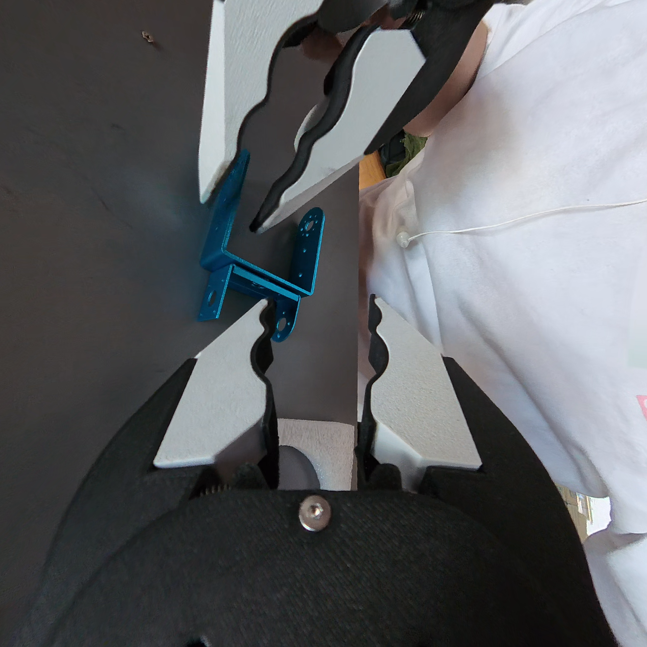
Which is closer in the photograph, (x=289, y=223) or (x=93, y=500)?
(x=93, y=500)

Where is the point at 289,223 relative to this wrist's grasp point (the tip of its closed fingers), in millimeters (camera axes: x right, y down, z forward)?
(-22, -52, 28)

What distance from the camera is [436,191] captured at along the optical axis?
0.22 m

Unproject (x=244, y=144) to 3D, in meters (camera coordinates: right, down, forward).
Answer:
(-0.047, -0.107, 0.162)

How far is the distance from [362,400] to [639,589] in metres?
0.18

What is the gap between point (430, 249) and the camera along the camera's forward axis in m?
0.22

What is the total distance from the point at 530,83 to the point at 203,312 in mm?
263

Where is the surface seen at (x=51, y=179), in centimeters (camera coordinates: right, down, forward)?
(-10.0, -5.3, 10.0)

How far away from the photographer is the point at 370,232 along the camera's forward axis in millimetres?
258

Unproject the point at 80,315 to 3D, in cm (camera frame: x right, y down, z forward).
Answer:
(-9.1, -0.3, 10.2)

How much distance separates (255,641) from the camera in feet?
0.12

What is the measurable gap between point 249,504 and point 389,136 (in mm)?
146

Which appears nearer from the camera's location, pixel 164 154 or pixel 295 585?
pixel 295 585

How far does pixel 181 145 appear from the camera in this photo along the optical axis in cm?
13.5

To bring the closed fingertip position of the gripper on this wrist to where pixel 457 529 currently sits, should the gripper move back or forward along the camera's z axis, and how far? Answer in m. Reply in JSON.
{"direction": "back", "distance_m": 0.105}

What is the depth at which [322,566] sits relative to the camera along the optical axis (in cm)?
4.4

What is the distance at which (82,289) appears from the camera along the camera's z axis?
0.338 ft

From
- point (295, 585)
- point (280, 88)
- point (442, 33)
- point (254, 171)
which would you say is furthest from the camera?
point (280, 88)

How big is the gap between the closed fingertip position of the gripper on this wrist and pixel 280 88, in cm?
15.5

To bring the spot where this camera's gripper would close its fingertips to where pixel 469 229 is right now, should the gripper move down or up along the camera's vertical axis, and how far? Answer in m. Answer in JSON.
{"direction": "up", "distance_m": 0.054}

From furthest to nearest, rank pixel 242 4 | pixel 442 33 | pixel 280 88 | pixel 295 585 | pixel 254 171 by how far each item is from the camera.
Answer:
pixel 280 88 > pixel 254 171 > pixel 442 33 > pixel 242 4 > pixel 295 585

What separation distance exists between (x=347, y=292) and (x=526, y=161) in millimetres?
147

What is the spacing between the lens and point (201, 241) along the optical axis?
138 millimetres

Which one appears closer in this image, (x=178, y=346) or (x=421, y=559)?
(x=421, y=559)

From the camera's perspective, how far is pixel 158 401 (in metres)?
0.08

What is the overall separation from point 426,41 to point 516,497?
15.5cm

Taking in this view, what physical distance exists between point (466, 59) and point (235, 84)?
234 mm
